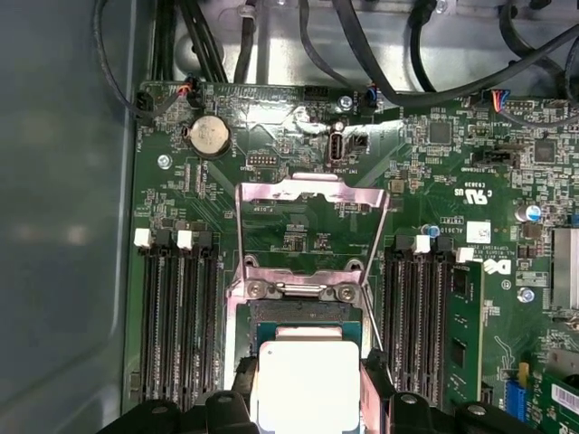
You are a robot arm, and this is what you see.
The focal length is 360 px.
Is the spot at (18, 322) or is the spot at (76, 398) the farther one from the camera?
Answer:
The spot at (76, 398).
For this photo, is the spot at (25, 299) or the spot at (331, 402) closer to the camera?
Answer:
The spot at (25, 299).
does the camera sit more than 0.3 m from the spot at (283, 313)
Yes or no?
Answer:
No.
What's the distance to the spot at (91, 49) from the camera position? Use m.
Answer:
Approx. 0.148 m.
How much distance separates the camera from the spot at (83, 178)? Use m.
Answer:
Approx. 0.146 m.
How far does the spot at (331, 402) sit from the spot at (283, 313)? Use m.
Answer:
Approx. 0.042 m.
